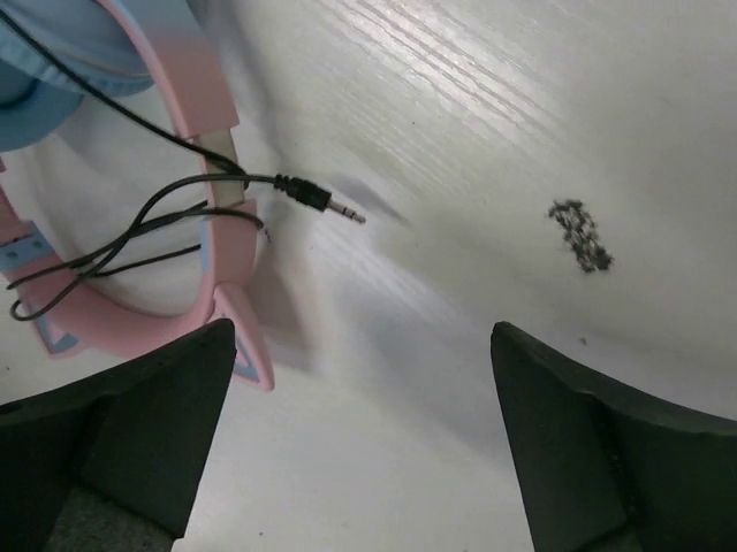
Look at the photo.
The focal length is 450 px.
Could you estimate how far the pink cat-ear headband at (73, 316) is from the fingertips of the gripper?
194 mm
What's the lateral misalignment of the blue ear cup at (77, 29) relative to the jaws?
Left by 92 mm
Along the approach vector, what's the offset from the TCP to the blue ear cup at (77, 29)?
71 mm
